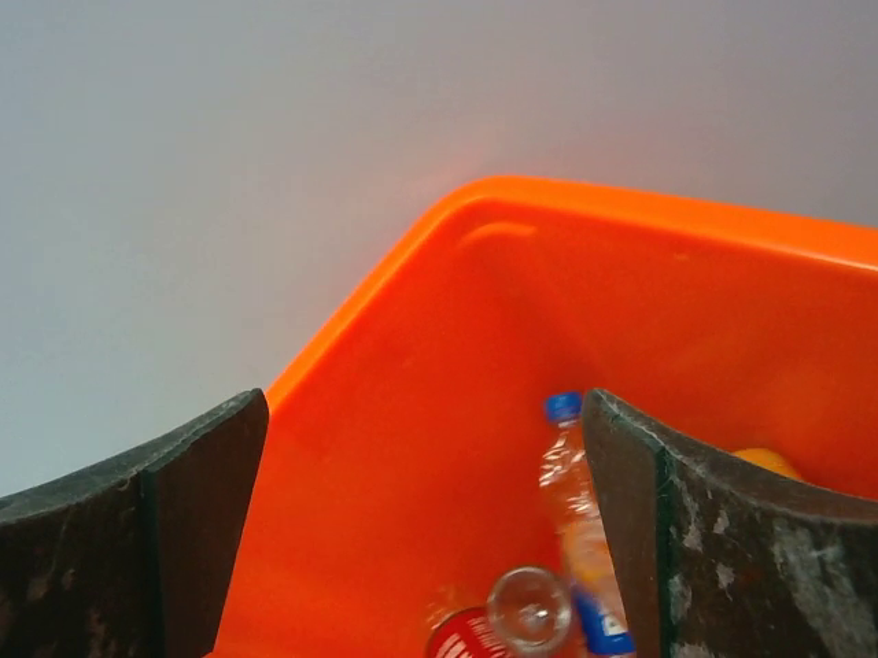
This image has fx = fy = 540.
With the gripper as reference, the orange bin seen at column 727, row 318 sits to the right.
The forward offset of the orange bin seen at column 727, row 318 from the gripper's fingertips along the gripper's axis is 8.2cm.
